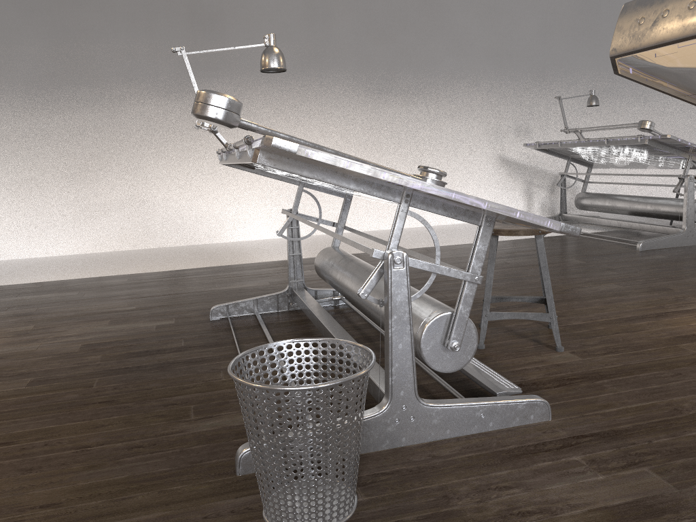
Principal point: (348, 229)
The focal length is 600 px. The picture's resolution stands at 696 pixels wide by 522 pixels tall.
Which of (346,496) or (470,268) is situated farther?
(470,268)

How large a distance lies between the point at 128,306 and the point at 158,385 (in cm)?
149

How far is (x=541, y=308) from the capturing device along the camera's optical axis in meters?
3.22

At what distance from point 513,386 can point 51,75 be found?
565 centimetres

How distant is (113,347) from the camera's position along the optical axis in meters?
2.88

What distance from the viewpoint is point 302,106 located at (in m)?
6.64

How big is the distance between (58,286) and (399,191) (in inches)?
142

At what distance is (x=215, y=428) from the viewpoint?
1948 millimetres

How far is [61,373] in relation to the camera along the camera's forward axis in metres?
2.55

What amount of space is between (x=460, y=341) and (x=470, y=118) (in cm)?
569

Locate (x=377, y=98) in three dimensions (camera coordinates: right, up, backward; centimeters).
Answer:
(34, 149, -685)

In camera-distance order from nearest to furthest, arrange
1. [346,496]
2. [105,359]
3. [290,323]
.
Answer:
[346,496], [105,359], [290,323]

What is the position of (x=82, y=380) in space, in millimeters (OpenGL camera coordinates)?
(-1078, -615, -2445)

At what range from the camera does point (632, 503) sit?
1436 mm

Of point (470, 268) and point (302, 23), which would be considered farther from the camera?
point (302, 23)

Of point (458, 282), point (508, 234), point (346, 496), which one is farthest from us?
point (458, 282)

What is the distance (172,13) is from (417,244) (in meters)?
3.45

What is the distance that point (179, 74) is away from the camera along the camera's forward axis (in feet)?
20.6

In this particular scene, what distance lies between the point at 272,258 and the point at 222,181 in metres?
1.56

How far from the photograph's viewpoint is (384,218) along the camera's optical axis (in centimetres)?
702

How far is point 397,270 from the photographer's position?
1.71 m

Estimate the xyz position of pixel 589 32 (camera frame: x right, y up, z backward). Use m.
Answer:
(3.00, 2.45, -7.48)

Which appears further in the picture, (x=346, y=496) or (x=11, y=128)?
(x=11, y=128)
